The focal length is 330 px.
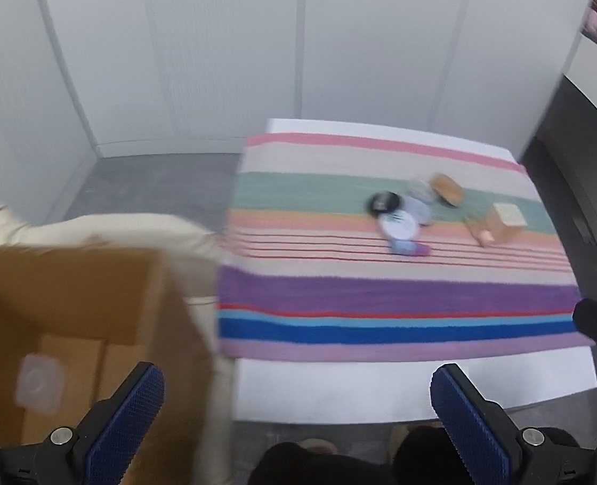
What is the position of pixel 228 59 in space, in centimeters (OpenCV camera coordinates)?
(-22.4, -60.7, 94.3)

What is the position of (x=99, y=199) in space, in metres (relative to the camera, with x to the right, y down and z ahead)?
(-0.786, -0.188, 1.130)

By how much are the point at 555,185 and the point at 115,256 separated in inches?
73.48

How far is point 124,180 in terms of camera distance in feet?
3.896

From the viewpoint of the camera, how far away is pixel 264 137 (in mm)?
598

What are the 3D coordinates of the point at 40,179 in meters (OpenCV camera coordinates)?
(-0.943, -0.261, 0.920)

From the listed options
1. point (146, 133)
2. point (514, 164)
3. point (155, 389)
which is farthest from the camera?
point (146, 133)

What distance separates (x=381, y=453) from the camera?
0.677 metres

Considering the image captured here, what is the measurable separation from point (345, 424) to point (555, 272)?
0.445 m

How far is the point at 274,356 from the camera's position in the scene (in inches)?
14.02

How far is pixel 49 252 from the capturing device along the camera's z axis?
230 millimetres

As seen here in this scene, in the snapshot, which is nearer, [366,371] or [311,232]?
[366,371]

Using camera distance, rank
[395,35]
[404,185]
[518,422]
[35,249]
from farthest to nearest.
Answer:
1. [395,35]
2. [518,422]
3. [404,185]
4. [35,249]

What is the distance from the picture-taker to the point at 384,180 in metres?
0.538

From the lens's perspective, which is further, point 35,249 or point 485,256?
point 485,256

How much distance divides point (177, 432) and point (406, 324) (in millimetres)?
292

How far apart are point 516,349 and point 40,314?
0.653 metres

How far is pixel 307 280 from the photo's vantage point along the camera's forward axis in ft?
1.371

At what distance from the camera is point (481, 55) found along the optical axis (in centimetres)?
81.8

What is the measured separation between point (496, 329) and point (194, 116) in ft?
3.822

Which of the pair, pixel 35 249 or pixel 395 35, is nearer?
pixel 35 249

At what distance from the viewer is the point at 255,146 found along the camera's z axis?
22.83 inches

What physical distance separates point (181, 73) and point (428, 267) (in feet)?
3.333
